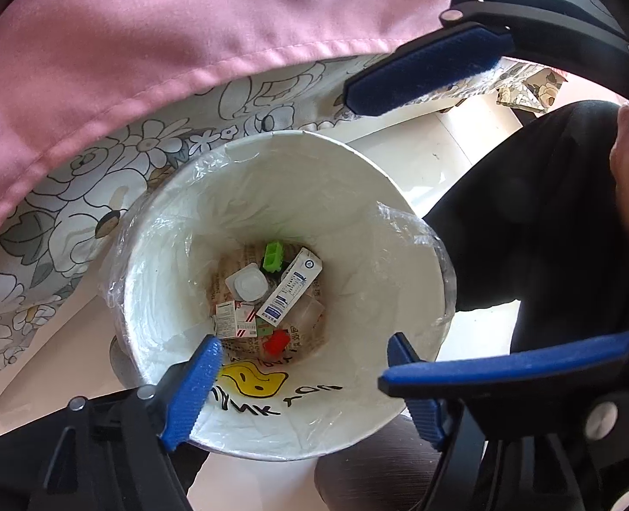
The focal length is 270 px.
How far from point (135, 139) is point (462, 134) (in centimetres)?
89.7

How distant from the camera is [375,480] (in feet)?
0.92

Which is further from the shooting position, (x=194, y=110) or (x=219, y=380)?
(x=219, y=380)

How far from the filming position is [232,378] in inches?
10.18

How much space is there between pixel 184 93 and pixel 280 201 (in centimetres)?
23.4

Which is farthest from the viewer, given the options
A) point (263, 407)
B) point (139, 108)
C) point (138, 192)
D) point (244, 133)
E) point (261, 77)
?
point (263, 407)

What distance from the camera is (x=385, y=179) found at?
0.21 metres

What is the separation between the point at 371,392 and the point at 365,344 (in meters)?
0.07

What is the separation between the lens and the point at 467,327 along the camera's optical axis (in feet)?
1.84

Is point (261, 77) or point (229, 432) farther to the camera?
point (229, 432)

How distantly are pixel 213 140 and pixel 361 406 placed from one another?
0.812ft

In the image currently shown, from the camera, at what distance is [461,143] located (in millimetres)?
690

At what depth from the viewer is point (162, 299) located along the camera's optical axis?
0.613ft

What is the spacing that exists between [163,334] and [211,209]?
0.12 metres

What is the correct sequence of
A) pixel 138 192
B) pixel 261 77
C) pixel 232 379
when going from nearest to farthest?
pixel 261 77 < pixel 138 192 < pixel 232 379

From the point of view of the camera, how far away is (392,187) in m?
0.21

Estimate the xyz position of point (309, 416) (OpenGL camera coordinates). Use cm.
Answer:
(-0.3, -14.3, -20.5)

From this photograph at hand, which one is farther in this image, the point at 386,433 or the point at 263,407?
the point at 386,433

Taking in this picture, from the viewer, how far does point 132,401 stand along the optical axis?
0.06 m

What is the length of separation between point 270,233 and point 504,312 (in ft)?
2.23

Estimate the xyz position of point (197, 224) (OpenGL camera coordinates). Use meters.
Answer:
(-0.109, 0.030, -0.228)

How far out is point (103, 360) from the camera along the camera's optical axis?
34.2 centimetres

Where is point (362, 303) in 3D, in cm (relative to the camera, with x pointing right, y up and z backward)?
(5.8, -5.7, -31.2)
